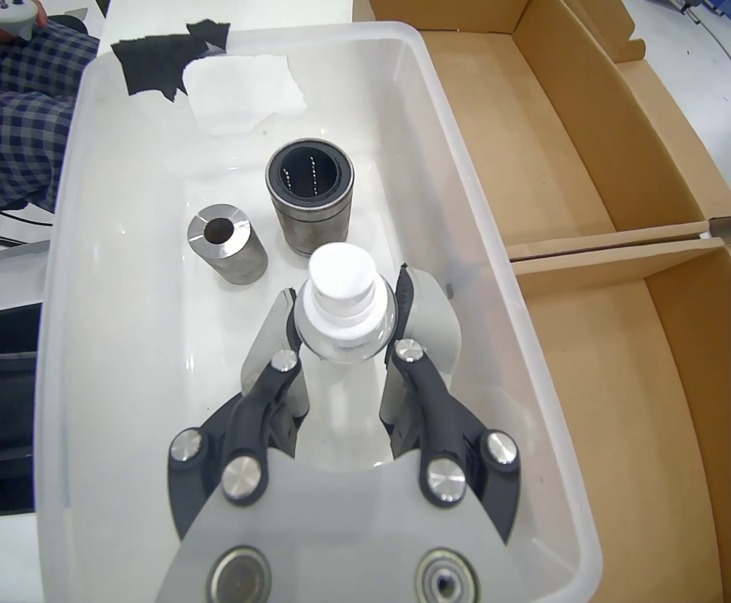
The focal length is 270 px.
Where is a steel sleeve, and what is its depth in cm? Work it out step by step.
Location: (227, 244)
Edges: (210, 265), (249, 222)
Apparent size = sqrt((249 - 210)^2 + (265 - 222)^2) = 58 px
Actual size: about 3.6 cm
Distance = focal length * actual size / apparent size = 270 * 3.6 / 58 = 16.8 cm
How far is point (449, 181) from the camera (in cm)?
14.1
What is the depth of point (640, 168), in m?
0.21
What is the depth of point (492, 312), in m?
0.12
